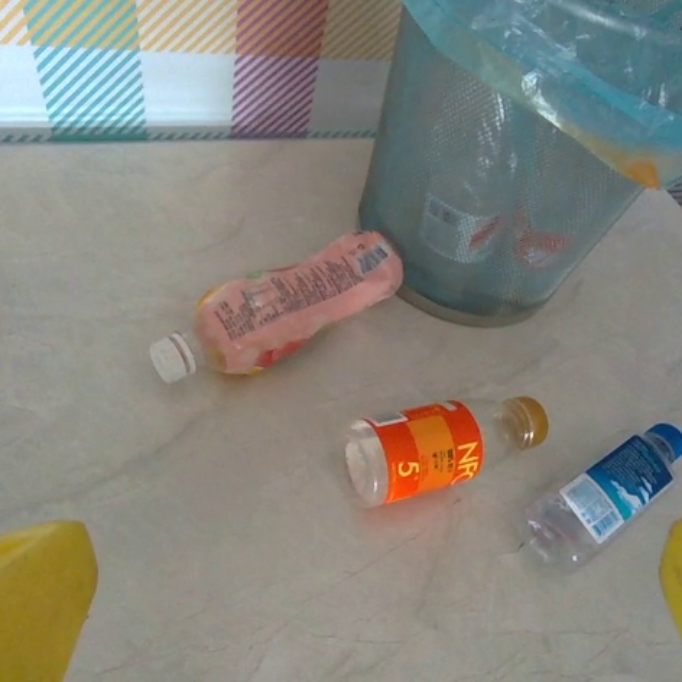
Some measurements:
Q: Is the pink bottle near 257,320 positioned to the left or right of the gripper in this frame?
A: left
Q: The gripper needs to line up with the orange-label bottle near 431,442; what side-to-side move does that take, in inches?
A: right by 1.5 inches
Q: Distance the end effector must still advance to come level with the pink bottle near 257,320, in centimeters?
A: approx. 29.4 centimeters
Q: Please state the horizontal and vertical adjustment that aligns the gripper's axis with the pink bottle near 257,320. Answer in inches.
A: left by 3.2 inches, down by 3.6 inches
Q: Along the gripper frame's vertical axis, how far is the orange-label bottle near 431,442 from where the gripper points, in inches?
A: down by 6.0 inches
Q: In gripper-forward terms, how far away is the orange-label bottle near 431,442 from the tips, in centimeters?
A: approx. 23.5 centimeters
